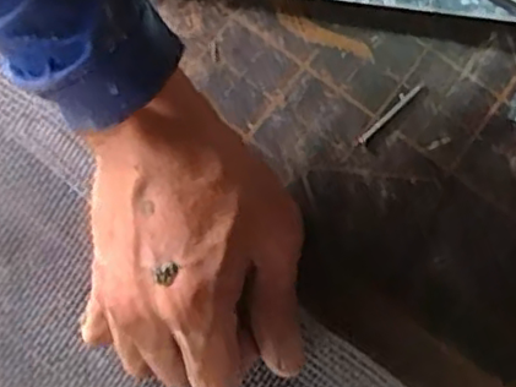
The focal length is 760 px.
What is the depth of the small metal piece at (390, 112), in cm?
44.3
